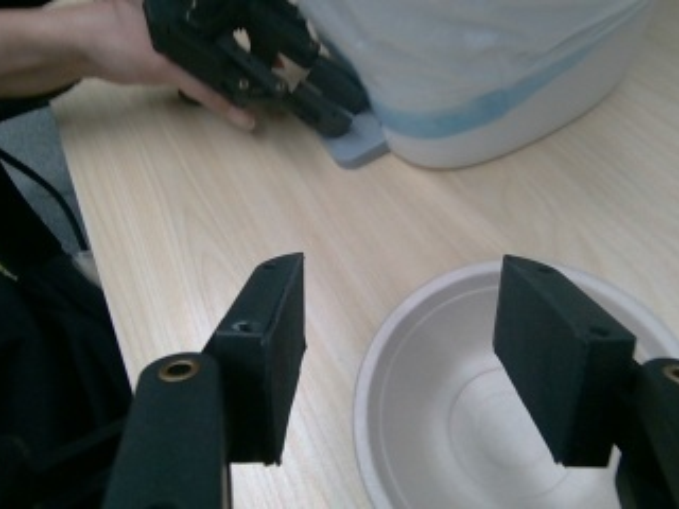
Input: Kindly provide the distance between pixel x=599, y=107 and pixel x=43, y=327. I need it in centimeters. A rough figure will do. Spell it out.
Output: Forty-one centimetres
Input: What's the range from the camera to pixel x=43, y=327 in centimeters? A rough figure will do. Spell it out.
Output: Thirty-four centimetres
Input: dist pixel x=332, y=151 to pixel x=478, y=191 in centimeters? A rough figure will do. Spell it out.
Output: Ten centimetres
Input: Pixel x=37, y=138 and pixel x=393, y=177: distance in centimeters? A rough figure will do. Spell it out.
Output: One hundred fifty-four centimetres
